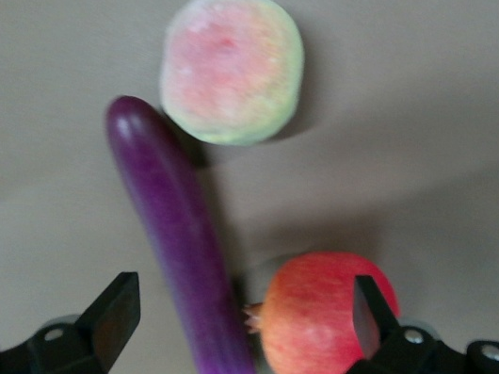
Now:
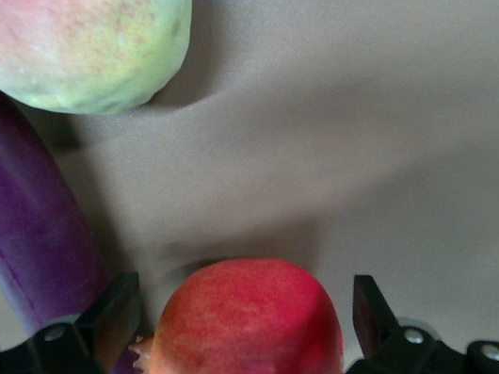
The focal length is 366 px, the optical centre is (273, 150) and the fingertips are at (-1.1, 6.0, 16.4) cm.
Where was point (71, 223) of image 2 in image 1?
[205, 219]
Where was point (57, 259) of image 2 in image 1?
[197, 243]
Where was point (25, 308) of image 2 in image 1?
[176, 275]
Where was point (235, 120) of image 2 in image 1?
[322, 148]
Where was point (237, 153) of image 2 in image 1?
[321, 172]
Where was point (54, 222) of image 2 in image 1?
[196, 219]
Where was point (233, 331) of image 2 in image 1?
[326, 296]
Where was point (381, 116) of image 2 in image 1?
[428, 145]
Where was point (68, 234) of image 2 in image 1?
[204, 227]
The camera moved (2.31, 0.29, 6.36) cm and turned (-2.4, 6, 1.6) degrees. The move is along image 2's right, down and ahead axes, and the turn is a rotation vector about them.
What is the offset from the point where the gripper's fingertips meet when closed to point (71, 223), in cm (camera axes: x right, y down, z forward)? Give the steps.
Same point in image 1: (205, 219)
Lens distortion: small
Corrected for the turn = (205, 219) rotated by (2.4, -6, -1.6) degrees = (167, 207)
Disparity in x = 167 - 71 = 96 px
Pixels from centre = 167 - 273 = -106 px
Depth = (focal length · move right - pixels from centre · move ahead) / disparity = (366 · 2.31 - (-106) · 6.36) / 96 = (845.46 - (-674.16)) / 96 = 1519.62 / 96 = 15.8 cm
Right of the camera = (x - centre x) · depth / focal length = (71 - 273) · 15.8 / 366 = -8.7 cm
Down from the camera = (y - centre y) · depth / focal length = (223 - 150) · 15.8 / 366 = 3.2 cm
Offset = (right, down, depth) - fingertips = (-8.7, 3.2, 15.8) - (-1.1, 6.0, 16.4) = (-7.6, -2.8, -0.6) cm
Between the fingers? no
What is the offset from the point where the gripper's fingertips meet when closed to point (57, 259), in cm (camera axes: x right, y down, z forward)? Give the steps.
Same point in image 1: (197, 243)
Lens distortion: small
Corrected for the turn = (197, 243) rotated by (2.4, -6, -1.6) degrees = (159, 232)
Disparity in x = 159 - 57 = 102 px
Pixels from centre = 159 - 273 = -114 px
Depth = (focal length · move right - pixels from centre · move ahead) / disparity = (366 · 2.31 - (-114) · 6.36) / 102 = (845.46 - (-725.04)) / 102 = 1570.5 / 102 = 15.4 cm
Right of the camera ≈ -9.2 cm
Down from the camera ≈ 4.7 cm
Offset = (right, down, depth) - fingertips = (-9.2, 4.7, 15.4) - (-1.1, 6.0, 16.4) = (-8.1, -1.3, -1.0) cm
Between the fingers? no
